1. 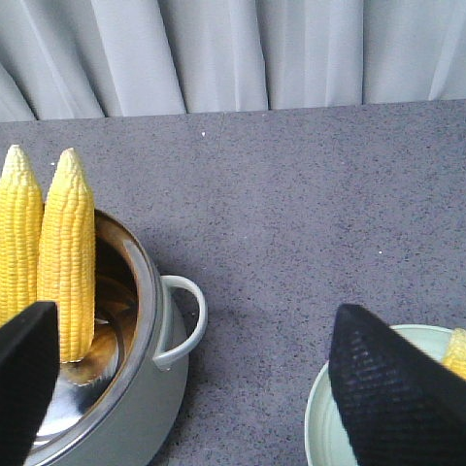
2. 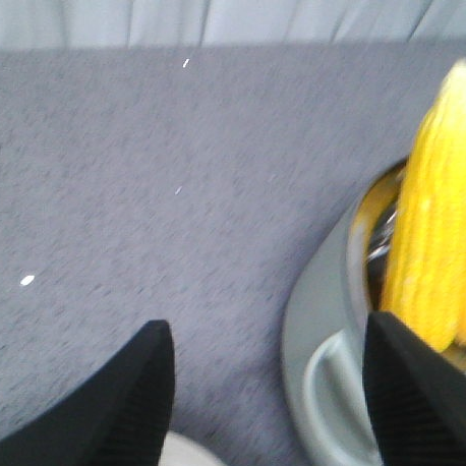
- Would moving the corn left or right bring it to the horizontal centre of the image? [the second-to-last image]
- right
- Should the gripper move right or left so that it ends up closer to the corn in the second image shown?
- right
